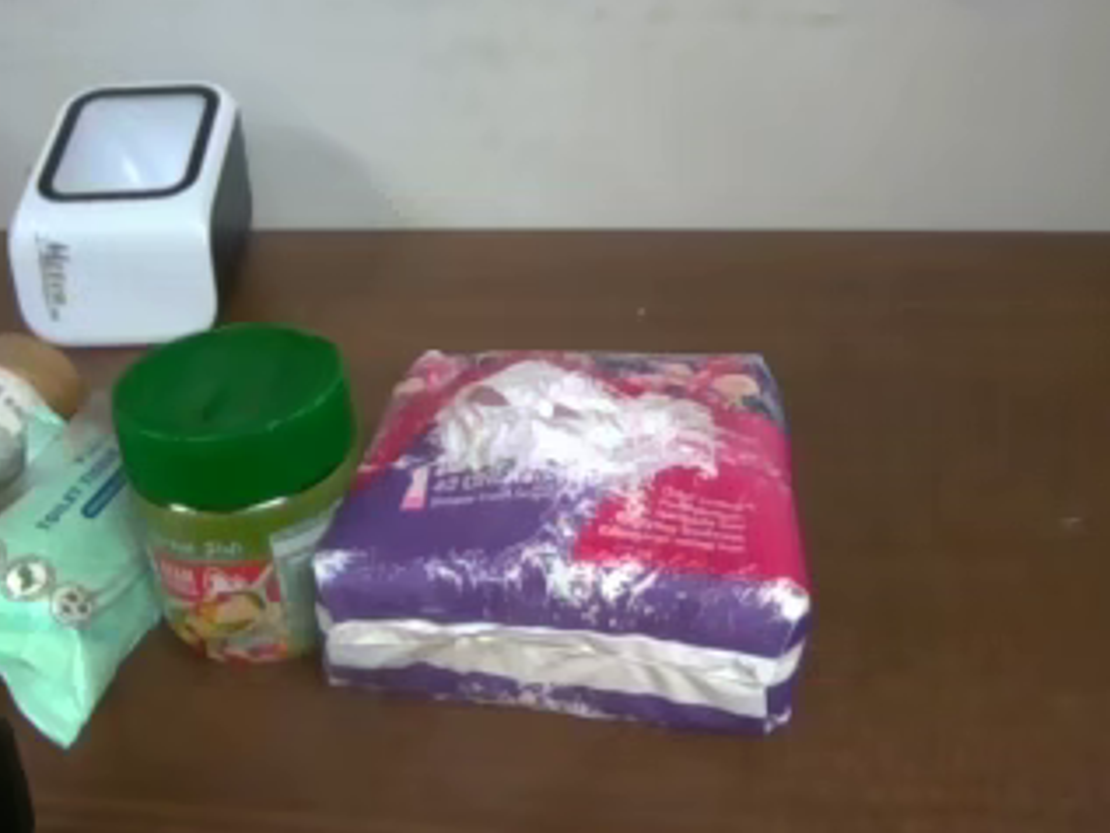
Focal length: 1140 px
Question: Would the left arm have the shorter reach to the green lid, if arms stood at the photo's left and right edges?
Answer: yes

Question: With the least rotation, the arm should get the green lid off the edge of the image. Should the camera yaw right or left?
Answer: right

